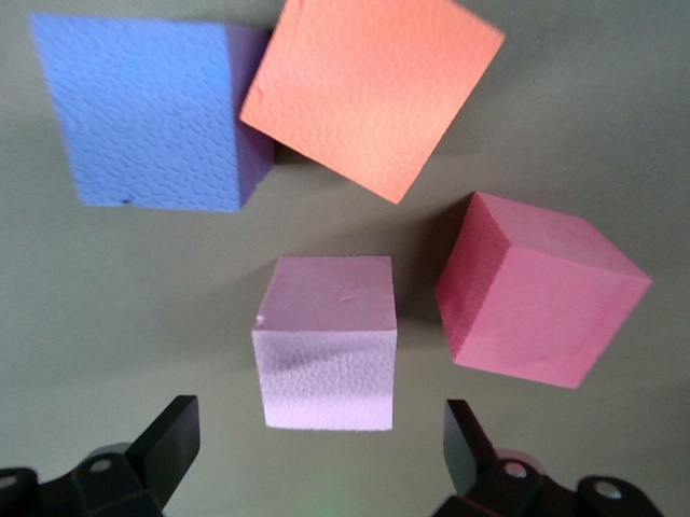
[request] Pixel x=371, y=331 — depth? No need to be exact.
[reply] Around 0.17 m.
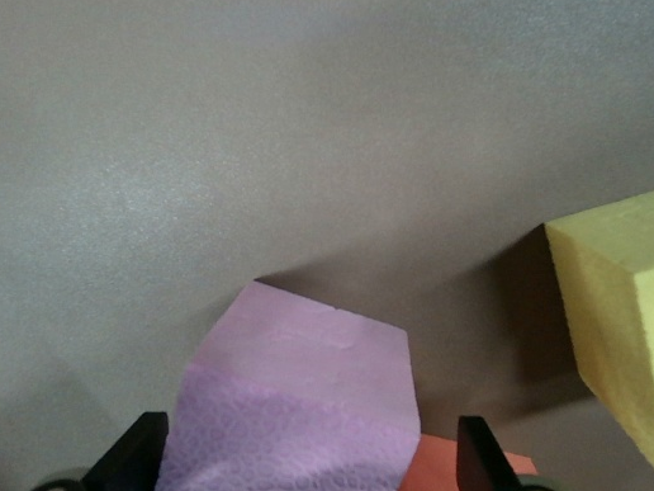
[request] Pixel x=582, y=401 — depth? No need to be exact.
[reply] Around 0.18 m.
